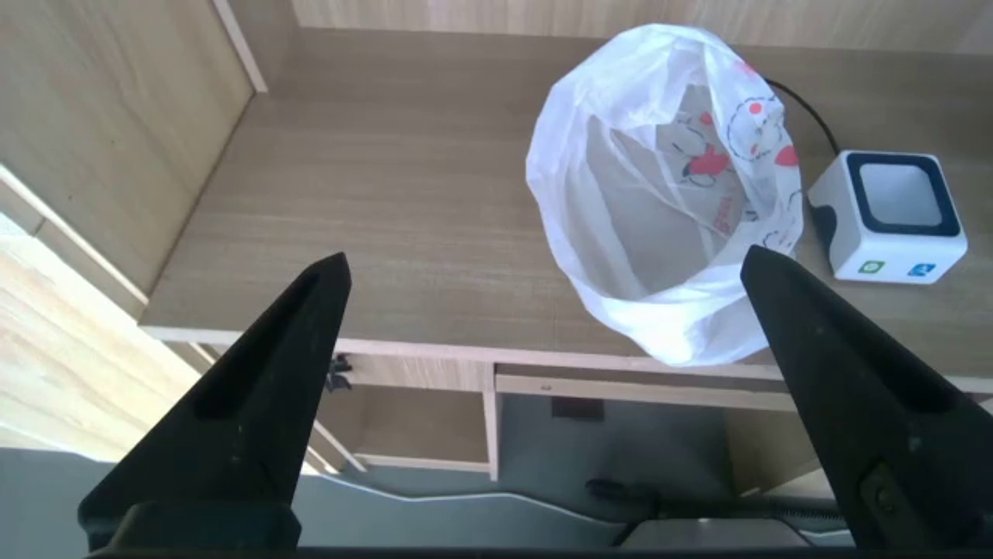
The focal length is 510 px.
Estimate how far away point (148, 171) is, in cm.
45.1
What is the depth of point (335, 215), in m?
0.512
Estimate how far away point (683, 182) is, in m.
0.543
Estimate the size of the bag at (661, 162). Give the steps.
Actual span ≈ 31.6 cm
Opposite edges: (618, 36), (729, 360)
Span in pixels = √((729 − 618)² + (360 − 36)²) = 342 px
